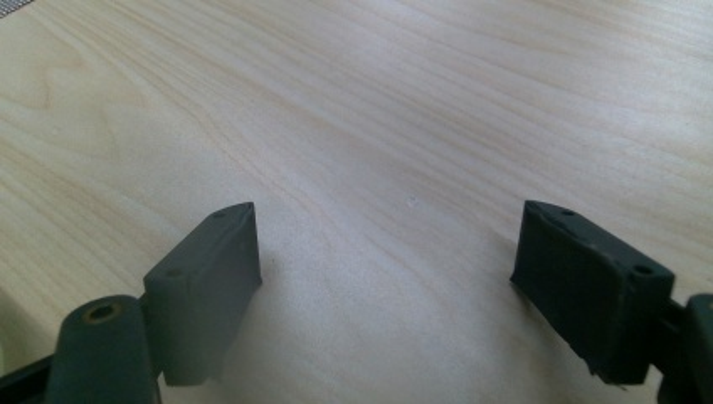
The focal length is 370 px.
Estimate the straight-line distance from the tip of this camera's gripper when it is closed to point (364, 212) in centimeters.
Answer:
0.7

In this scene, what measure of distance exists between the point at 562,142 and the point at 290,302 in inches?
4.17

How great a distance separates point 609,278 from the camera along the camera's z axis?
6.4 cm

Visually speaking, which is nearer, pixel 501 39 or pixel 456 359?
pixel 456 359

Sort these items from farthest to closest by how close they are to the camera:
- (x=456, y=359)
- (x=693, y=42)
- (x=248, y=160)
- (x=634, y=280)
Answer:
(x=693, y=42), (x=248, y=160), (x=456, y=359), (x=634, y=280)

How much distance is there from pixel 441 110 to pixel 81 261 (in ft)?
0.415

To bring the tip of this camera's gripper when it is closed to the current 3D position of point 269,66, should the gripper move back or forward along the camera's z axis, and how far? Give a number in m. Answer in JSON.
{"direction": "forward", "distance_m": 0.035}

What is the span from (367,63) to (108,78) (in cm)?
10.4

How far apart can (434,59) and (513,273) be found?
0.091 meters

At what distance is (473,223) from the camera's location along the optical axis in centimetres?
11.2

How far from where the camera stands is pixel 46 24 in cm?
16.1

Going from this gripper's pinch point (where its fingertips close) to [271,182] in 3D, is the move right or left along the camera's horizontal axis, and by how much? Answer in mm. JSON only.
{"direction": "left", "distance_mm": 36}

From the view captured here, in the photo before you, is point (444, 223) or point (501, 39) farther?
point (501, 39)

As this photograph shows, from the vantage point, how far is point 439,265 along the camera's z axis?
0.106m

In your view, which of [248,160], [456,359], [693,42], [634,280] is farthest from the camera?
[693,42]

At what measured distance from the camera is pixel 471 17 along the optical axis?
162 millimetres

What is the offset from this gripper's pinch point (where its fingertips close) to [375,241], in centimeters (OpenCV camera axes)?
(-0.3, 0.6, -0.3)

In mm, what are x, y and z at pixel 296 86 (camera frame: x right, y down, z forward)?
(-23, -44, 141)

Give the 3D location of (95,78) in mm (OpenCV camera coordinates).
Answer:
(-104, -49, 144)

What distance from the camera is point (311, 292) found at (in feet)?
0.335

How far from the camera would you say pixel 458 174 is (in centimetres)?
12.1

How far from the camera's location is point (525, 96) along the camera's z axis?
0.138 m

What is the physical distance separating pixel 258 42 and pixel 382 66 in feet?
0.178

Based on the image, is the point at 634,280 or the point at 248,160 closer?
the point at 634,280

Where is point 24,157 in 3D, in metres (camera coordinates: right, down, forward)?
(-0.115, -0.015, 0.126)

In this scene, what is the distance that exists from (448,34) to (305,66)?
63 millimetres

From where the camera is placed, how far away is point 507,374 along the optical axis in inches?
3.61
